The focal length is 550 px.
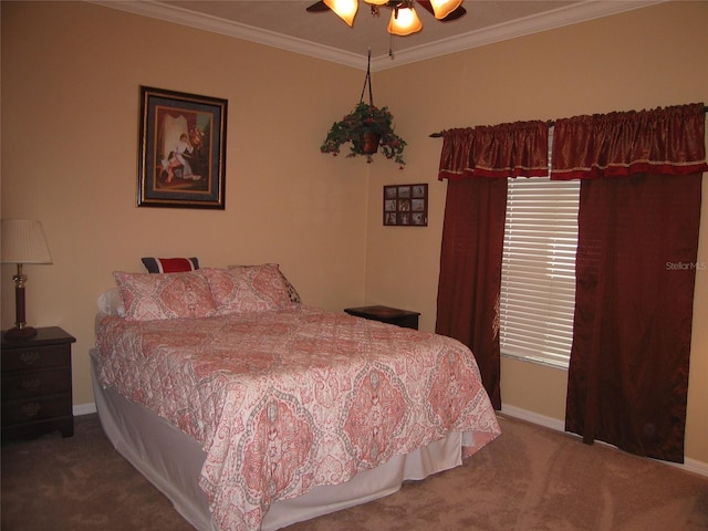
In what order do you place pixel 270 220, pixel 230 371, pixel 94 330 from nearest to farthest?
pixel 230 371 → pixel 94 330 → pixel 270 220

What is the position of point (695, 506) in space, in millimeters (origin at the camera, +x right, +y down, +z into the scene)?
(1677, 1182, 2727)

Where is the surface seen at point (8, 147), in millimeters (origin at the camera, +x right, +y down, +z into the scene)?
(-2077, -708, 3334)

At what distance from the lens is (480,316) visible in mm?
4062

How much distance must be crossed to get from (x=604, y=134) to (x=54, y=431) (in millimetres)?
3765

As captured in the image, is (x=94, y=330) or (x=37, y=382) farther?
(x=94, y=330)

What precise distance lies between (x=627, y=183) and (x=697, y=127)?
45 cm

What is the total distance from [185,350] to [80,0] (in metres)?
2.42

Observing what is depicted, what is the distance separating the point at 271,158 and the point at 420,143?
122 cm

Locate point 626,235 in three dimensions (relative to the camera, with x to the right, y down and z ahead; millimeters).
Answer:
(1625, -181, 3307)

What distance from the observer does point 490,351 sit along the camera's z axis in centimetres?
402

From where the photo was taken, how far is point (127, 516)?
2.46 metres

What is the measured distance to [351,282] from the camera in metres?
5.04

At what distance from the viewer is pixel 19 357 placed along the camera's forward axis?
3.11 metres

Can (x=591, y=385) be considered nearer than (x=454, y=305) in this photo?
Yes

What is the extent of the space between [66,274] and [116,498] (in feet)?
5.28

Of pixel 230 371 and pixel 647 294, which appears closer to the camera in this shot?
pixel 230 371

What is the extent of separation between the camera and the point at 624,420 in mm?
3344

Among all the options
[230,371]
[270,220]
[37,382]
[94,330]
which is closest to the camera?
[230,371]

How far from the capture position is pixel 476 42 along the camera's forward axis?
4.11 metres

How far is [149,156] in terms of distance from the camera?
3826 mm

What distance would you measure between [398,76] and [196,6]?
1.75 metres

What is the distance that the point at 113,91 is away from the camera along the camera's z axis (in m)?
3.67
